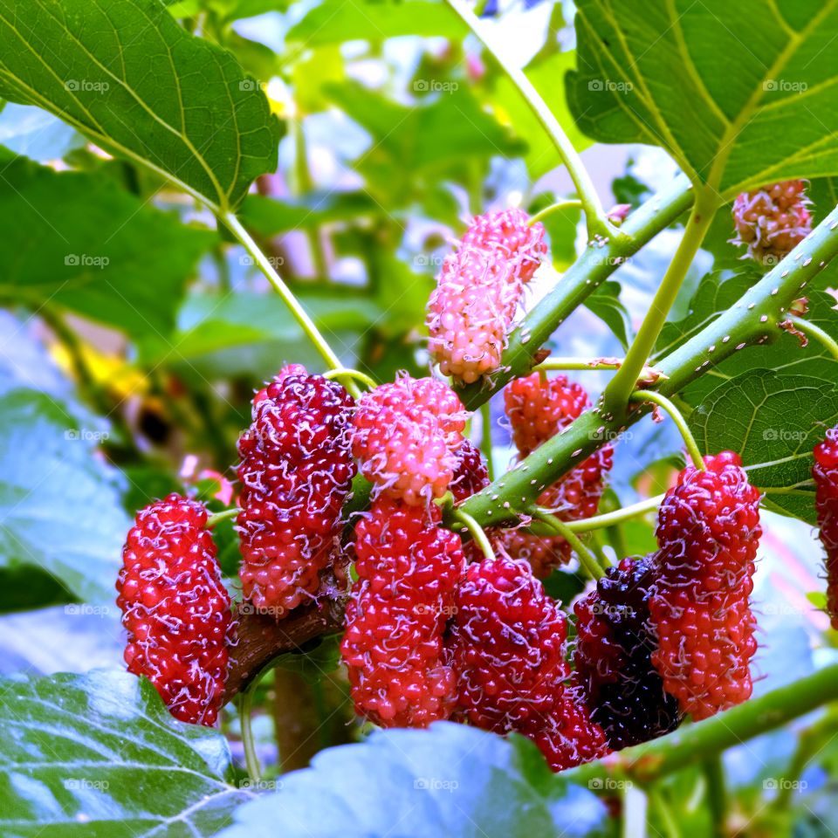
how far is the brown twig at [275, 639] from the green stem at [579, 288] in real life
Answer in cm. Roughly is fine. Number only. 6
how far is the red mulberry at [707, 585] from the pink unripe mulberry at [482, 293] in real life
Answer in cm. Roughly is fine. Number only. 4
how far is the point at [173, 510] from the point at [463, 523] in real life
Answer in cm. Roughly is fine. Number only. 3
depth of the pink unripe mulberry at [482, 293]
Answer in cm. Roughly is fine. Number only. 17
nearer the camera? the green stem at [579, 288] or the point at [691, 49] point at [691, 49]
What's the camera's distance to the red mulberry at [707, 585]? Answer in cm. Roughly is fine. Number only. 15
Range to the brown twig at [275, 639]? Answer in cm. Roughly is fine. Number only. 17
